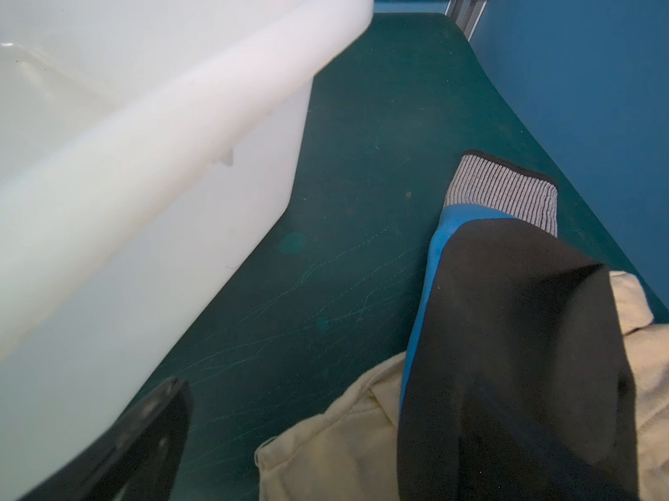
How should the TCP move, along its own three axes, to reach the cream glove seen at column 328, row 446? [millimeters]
right 4 mm, then down 53 mm, then forward 14 mm
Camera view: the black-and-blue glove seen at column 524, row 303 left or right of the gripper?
right
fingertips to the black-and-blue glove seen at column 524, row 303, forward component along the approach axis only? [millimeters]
62 mm
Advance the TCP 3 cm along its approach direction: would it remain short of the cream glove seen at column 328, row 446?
no
